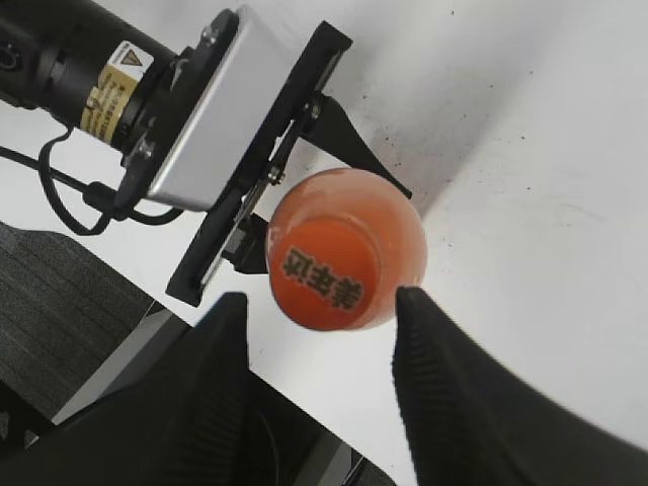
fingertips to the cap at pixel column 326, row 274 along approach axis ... 0.008 m
